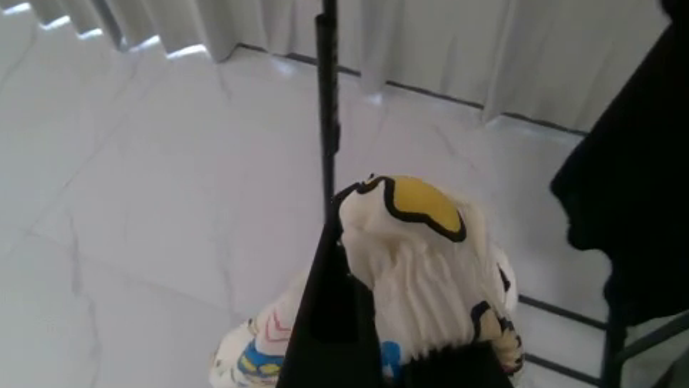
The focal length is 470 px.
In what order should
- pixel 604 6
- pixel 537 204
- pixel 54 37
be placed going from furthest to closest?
pixel 54 37
pixel 537 204
pixel 604 6

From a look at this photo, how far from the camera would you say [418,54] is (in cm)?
146.0

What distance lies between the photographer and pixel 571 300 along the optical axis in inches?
47.15

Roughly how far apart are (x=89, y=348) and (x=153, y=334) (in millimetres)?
156

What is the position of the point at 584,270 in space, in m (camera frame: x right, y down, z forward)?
(0.639, 0.205, 1.247)

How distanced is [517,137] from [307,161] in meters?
0.67

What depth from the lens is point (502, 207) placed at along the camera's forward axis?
135.4 centimetres

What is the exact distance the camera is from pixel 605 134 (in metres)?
0.75

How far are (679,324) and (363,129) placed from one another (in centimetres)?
96.1

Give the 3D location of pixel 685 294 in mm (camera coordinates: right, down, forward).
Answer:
(520, 154, 715)

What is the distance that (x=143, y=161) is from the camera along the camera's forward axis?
4.588 ft

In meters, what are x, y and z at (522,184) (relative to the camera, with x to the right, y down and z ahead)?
(0.529, -0.026, 1.396)

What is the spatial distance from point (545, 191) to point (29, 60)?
1.79 m

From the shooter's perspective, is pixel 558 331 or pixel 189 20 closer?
pixel 558 331

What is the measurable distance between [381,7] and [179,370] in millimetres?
1095

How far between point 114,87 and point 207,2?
436 millimetres

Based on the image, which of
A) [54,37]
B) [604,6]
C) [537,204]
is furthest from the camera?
[54,37]

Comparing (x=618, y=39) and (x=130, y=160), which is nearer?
(x=618, y=39)

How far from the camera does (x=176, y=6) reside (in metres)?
1.52

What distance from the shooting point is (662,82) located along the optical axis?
64.4 centimetres

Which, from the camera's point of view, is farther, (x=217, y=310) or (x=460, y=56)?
(x=460, y=56)

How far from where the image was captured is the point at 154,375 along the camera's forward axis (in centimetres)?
106.6

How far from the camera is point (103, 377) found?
1.06 meters
